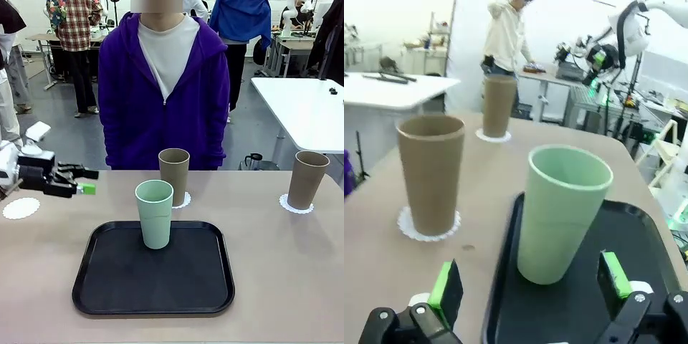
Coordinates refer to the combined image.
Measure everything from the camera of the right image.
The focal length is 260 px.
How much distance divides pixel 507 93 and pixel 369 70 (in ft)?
15.445

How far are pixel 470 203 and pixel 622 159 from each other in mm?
476

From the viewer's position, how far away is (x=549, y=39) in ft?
9.139

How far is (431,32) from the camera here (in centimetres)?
359.2

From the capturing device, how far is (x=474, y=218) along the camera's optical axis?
1.326ft

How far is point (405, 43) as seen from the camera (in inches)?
138.32

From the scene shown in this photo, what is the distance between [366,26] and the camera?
3628mm

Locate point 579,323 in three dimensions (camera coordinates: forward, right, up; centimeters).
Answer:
(25.2, 6.9, -17.1)

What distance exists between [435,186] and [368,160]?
213.6 centimetres

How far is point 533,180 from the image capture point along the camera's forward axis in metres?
0.238

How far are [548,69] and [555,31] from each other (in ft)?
2.797

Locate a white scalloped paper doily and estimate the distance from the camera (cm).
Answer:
[409, 223], 36.7 cm

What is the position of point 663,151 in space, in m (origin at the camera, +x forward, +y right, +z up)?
(1.536, 0.982, 0.146)

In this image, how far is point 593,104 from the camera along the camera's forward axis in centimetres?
142.7

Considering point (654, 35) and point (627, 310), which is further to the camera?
point (654, 35)

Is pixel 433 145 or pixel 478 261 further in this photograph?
pixel 478 261

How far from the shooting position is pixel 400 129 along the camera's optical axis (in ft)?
0.942

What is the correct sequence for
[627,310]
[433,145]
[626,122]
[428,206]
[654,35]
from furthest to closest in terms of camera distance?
[654,35]
[626,122]
[428,206]
[433,145]
[627,310]
